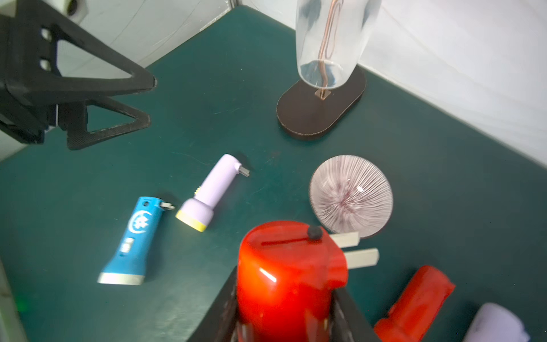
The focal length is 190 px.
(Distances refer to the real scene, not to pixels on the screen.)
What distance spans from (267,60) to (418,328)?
0.537 meters

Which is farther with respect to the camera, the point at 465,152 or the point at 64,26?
the point at 465,152

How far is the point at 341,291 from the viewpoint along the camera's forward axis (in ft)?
0.252

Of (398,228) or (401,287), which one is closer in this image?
(401,287)

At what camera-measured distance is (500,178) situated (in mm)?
332

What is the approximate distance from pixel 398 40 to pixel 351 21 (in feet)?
1.057

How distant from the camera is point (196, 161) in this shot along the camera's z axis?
0.370m

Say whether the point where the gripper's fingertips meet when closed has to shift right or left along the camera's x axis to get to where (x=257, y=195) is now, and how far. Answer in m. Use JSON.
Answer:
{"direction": "left", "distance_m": 0.039}

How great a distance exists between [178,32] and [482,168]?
75.5 cm

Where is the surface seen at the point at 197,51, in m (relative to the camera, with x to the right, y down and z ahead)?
(-0.223, -0.292, 0.517)

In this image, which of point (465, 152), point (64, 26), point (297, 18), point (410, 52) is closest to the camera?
point (64, 26)

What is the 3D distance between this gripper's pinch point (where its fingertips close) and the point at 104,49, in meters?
0.180

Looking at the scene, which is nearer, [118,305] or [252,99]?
[118,305]

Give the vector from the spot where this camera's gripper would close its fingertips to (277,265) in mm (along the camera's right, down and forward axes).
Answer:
(-1, -19, -28)

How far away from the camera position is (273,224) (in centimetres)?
8.9

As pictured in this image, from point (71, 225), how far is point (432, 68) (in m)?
0.716

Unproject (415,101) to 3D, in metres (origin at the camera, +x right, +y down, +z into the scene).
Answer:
(0.292, -0.132, 0.412)

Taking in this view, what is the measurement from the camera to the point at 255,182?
34.7cm

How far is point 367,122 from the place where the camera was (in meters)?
0.392

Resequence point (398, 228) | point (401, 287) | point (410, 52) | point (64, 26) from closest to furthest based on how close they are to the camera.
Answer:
1. point (64, 26)
2. point (401, 287)
3. point (398, 228)
4. point (410, 52)

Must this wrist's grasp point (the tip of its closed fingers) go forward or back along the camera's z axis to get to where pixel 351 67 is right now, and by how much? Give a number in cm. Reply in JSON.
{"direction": "forward", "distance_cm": 10.8}

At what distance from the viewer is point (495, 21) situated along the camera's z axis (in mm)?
286

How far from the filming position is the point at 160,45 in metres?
0.518

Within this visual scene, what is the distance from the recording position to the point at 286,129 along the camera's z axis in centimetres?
37.4

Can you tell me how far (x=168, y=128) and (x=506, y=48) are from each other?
23.82 inches

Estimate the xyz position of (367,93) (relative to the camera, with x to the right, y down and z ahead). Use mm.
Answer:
(194, -151, 424)

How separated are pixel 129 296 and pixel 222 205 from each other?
17.4 cm
